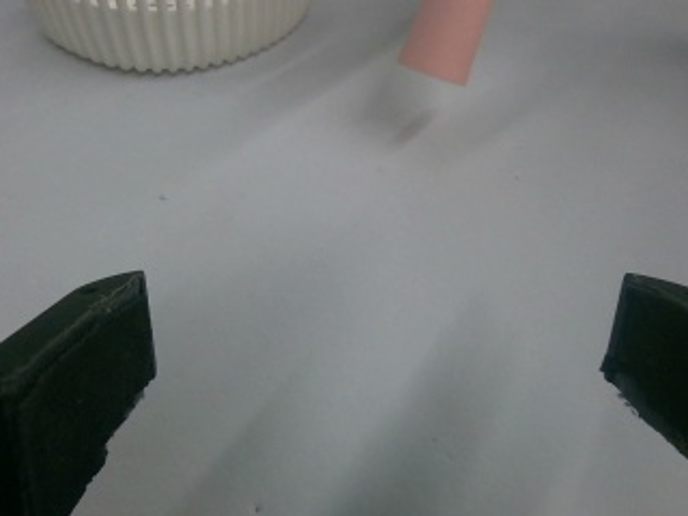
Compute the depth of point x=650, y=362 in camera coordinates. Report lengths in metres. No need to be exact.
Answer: 0.08 m
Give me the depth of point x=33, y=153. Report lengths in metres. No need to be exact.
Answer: 0.18 m
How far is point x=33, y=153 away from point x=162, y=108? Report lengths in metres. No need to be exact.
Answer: 0.06 m
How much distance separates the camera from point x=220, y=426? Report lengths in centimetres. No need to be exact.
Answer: 13 cm
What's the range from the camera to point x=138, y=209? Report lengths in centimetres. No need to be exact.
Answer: 17 cm
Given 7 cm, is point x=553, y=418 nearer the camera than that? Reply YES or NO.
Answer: NO
